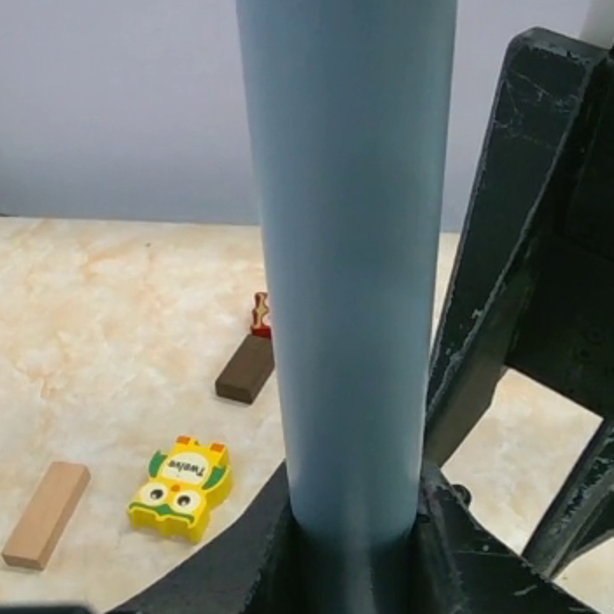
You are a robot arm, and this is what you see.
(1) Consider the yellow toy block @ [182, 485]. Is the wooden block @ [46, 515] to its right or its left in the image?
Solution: left
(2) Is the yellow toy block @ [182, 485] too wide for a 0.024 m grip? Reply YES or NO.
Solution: YES
